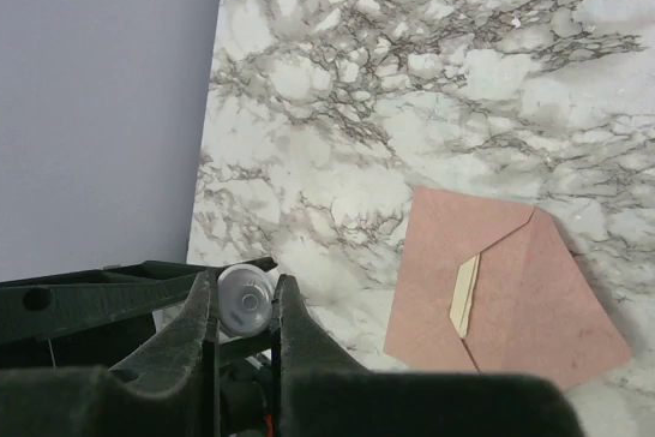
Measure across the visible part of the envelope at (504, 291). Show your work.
True size ≈ 17.0 cm
Edges: (400, 274), (602, 308)
Apparent size = √((602 − 400)² + (308 − 274)²) = 205 px
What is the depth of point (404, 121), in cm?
44.7
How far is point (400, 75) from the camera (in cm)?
45.1
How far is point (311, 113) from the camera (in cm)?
54.8
